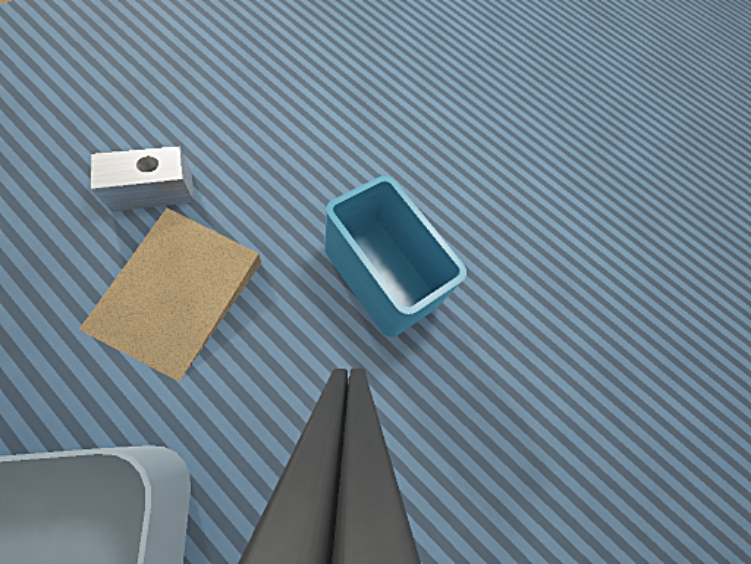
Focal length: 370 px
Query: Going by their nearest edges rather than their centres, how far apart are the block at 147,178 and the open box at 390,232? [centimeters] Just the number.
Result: 12.1
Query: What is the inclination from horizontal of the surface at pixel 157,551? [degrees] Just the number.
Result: 90
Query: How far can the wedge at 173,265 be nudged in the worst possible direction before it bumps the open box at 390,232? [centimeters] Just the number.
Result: 5.4
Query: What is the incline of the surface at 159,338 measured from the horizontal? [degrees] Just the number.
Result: 9
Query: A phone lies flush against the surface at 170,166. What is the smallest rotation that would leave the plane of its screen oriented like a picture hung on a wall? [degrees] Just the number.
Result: 90
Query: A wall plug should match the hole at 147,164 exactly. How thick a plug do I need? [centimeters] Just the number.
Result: 1.7
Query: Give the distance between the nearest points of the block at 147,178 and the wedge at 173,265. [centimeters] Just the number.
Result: 1.5
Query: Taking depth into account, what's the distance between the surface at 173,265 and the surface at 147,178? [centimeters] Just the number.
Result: 7.2
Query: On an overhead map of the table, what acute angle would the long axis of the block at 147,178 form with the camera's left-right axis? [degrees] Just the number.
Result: 15
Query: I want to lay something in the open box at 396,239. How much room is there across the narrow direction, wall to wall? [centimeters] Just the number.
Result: 5.3
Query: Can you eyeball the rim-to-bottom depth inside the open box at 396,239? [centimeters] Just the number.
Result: 5.7
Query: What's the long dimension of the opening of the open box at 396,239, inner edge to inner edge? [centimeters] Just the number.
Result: 9.4
